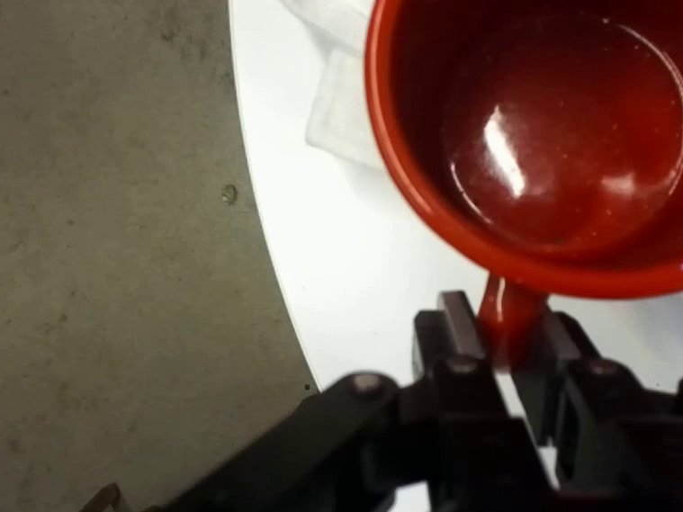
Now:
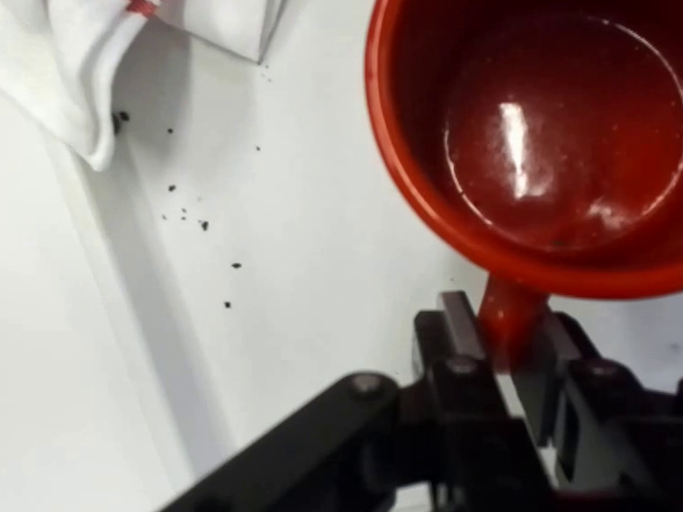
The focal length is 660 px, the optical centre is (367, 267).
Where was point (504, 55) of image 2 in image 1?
moved
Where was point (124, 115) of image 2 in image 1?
hidden
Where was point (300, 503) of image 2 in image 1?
on the gripper
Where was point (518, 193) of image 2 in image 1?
moved
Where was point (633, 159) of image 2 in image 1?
moved
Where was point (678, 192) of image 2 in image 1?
moved
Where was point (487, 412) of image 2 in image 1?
on the gripper
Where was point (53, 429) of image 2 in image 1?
out of view
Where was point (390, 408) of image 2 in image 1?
on the gripper
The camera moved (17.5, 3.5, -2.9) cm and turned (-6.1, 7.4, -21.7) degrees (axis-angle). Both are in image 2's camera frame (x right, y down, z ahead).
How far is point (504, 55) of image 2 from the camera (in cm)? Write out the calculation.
Match in image 1: it moved, so can't triangulate
Depth ≈ 16.7 cm
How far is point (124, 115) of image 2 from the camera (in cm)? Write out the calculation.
Match in image 1: hidden, so can't triangulate
Depth ≈ 29.8 cm
